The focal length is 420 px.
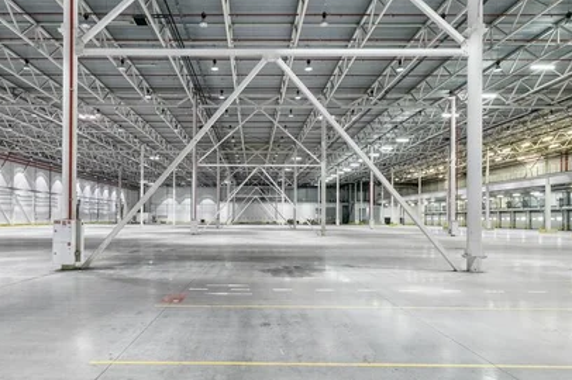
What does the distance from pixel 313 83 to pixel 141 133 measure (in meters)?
19.1

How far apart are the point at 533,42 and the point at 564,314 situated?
18.0 metres

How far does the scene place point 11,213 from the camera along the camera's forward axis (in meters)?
49.3

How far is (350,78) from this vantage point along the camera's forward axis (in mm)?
25880

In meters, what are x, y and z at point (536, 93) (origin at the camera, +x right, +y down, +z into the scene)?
(16.45, -6.30, 29.91)

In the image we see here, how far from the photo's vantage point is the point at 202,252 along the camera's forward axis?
52.9 feet

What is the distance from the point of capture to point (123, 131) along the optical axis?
1507 inches

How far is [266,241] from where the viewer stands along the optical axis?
24.0m

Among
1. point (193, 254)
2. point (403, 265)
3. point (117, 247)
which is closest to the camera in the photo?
point (403, 265)

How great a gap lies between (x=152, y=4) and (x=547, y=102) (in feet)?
92.6

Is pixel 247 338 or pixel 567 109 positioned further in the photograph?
pixel 567 109

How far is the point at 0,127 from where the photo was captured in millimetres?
34558

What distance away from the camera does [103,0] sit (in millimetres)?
16449

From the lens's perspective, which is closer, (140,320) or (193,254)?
(140,320)

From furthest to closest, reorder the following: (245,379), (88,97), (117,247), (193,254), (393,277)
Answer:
(88,97) → (117,247) → (193,254) → (393,277) → (245,379)

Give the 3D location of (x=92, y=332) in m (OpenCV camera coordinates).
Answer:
(-2.41, 1.78, 4.96)

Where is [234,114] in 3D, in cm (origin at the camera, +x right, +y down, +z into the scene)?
(-416, -590, 3354)

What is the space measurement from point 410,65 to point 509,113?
54.8ft

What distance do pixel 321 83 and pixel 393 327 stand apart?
73.5 feet

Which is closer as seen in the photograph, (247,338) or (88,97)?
(247,338)

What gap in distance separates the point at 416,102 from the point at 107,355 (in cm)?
2781

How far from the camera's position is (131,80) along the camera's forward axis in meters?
23.9

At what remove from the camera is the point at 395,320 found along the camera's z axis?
19.8 ft
